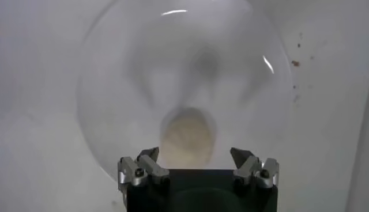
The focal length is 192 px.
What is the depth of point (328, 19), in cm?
30.9
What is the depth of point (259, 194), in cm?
13.9
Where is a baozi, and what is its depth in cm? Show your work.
Location: (189, 139)
Endpoints: (161, 156), (210, 130)
Size in the image = √((210 − 161)² + (156 − 130)²) = 55 px
Real size ≈ 8.6 cm
Depth = focal length × real size ÷ size in the image = 192 × 8.6 ÷ 55 = 30.0 cm
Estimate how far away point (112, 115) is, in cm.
27.6
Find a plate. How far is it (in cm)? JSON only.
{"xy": [116, 87], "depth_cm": 27.4}
